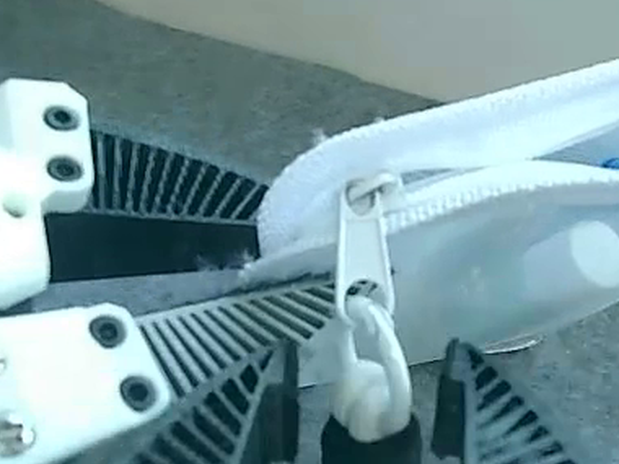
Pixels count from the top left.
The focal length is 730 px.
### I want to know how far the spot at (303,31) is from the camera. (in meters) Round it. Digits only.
0.59

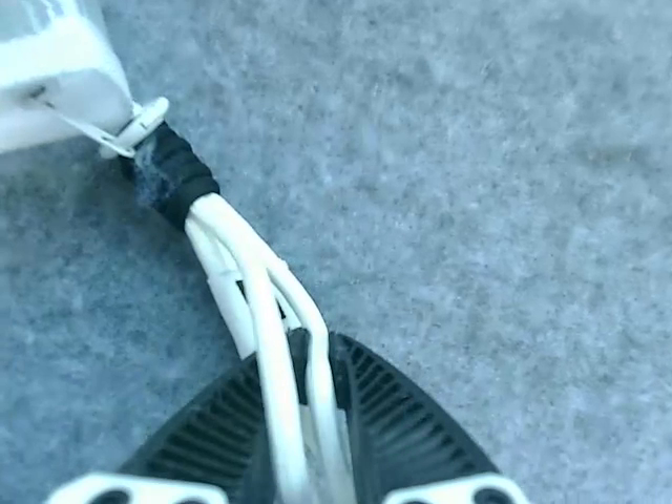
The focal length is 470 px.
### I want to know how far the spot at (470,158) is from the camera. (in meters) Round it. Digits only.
0.15

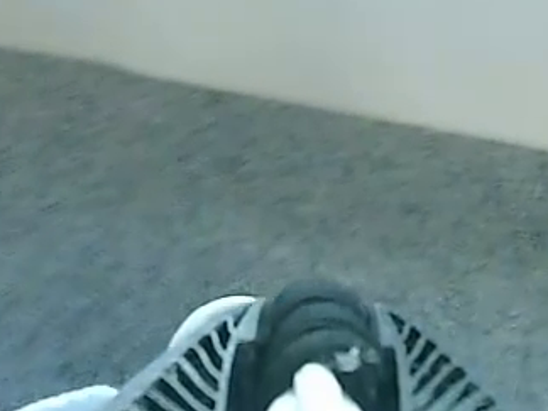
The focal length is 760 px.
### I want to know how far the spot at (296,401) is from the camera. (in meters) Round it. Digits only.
0.11

